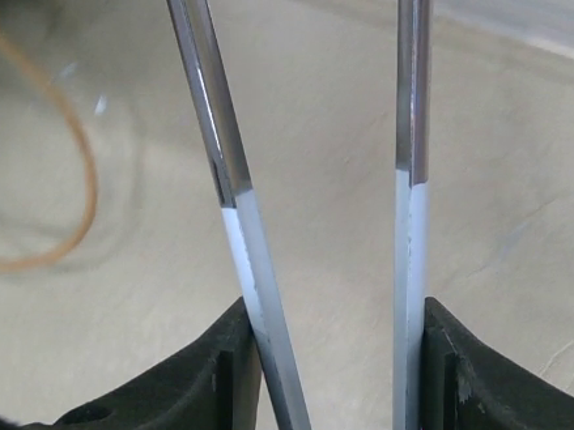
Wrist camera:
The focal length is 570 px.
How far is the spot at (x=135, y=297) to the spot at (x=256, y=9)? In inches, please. 5.4
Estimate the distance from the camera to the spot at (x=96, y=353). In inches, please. 10.4
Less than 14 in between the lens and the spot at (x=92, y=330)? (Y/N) Y
